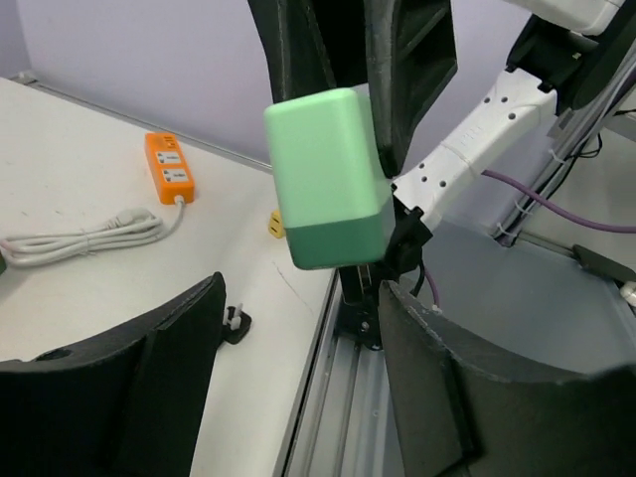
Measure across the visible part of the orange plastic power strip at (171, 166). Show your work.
Actual span: about 5.6 cm
Edges: (152, 173), (186, 162)
Span in pixels = sqrt((186 - 152)^2 + (173 - 162)^2) = 36 px
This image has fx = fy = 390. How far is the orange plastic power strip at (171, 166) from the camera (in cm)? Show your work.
Distance = focal length * actual span / span in pixels = 390 * 5.6 / 36 = 60.7 cm
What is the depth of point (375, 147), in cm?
11.0
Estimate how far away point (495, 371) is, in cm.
6.6
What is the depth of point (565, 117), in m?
0.602
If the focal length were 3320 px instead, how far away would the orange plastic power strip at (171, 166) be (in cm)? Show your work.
Distance = focal length * actual span / span in pixels = 3320 * 5.6 / 36 = 516.4 cm
